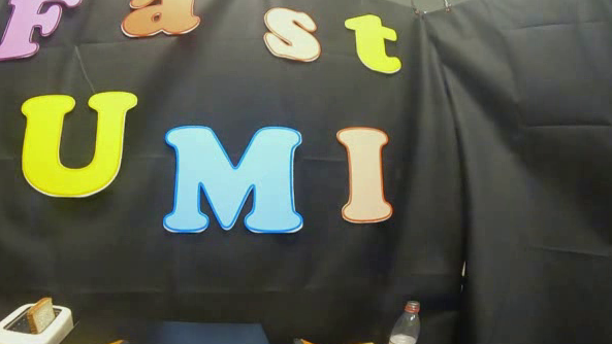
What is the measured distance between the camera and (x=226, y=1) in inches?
33.05

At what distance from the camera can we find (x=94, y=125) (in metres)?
0.673

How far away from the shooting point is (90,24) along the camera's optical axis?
0.686m

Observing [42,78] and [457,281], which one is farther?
[457,281]

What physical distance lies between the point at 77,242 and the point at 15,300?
27.3cm

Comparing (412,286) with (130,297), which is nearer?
(130,297)

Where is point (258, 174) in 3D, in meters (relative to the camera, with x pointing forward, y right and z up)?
(0.805, -0.115, -0.007)

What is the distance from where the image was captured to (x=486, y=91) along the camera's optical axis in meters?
0.884

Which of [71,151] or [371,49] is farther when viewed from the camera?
[371,49]

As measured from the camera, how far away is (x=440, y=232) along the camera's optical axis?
0.900 metres

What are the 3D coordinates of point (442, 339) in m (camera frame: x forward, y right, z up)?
(0.828, 0.456, -0.548)

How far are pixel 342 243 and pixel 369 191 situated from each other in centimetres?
17.9

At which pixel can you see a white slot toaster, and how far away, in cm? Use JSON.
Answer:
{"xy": [27, 340], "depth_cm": 31.0}

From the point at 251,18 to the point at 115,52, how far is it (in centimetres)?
39.6

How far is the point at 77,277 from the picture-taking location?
61.0 centimetres

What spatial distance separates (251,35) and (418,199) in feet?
2.279

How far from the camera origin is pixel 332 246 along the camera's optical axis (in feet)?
2.813

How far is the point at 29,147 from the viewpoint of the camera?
23.55 inches

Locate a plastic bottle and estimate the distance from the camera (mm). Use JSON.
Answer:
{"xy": [399, 340], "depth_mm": 584}
